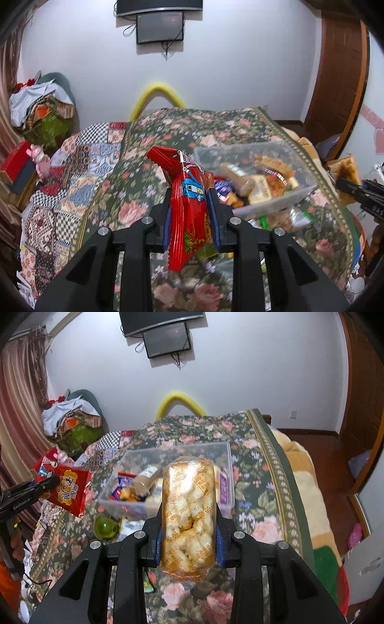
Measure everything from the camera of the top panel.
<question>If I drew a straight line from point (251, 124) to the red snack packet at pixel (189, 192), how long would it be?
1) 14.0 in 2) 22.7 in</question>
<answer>2</answer>
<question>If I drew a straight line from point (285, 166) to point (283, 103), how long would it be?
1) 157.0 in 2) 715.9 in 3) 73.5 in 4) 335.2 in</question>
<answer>3</answer>
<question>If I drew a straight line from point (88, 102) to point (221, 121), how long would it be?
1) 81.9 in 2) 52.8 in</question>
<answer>2</answer>
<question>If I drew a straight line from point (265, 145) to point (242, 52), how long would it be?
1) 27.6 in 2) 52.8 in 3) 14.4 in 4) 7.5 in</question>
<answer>2</answer>
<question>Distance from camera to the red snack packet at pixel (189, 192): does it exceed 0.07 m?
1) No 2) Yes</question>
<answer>2</answer>
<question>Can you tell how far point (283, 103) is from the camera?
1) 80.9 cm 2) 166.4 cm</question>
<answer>2</answer>
